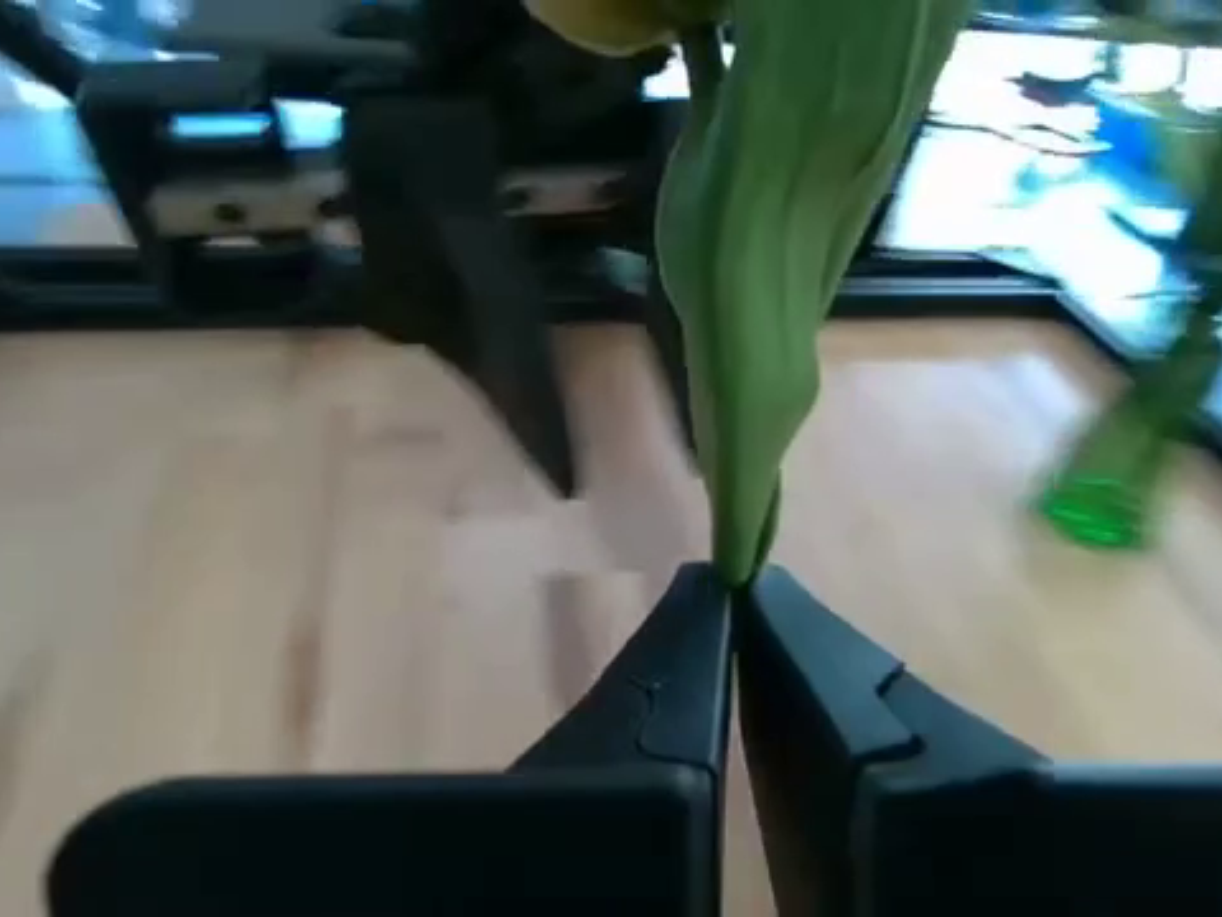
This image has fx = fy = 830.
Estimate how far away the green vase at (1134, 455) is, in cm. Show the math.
True size ≈ 12.1 cm
Endpoints: (1078, 541), (1215, 335)
Apparent size = √((1215 − 1078)² + (541 − 335)²) = 247 px
Distance = focal length × true size / apparent size = 830 × 12.1 / 247 = 40.7 cm
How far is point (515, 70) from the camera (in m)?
0.172
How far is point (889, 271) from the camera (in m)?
0.612
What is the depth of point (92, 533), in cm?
36.1
